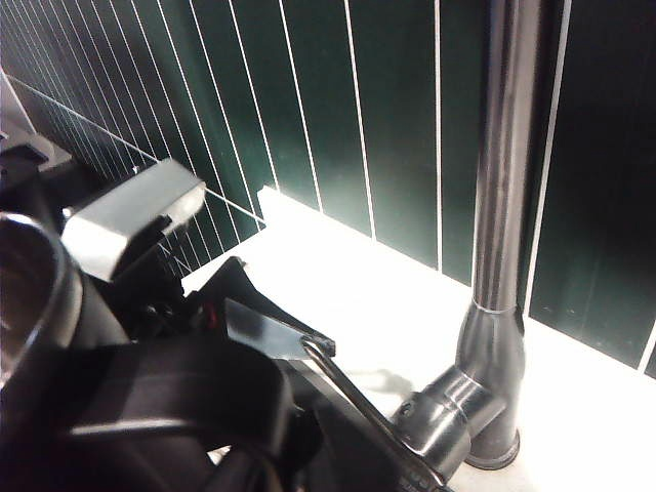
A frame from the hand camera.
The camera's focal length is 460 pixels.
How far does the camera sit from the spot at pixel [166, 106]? 66.7 cm from the camera.
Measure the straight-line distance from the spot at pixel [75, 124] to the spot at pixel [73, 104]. About 7.1 cm.
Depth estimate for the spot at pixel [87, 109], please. It's about 97.9 cm away.
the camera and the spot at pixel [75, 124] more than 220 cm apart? no
